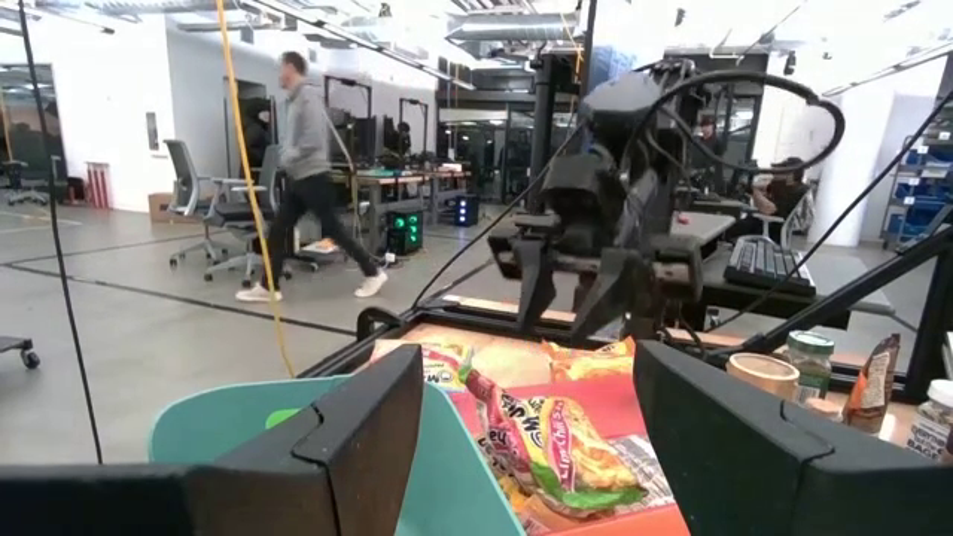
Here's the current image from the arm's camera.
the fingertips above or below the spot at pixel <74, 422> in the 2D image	above
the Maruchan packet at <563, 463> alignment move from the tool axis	1.8 inches to the right; 6.9 inches down
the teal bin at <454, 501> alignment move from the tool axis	1.0 inches to the left; 7.0 inches down
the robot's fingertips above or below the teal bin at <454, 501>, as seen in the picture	above
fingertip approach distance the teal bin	5.3 inches
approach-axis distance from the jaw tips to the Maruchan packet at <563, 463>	6.4 inches
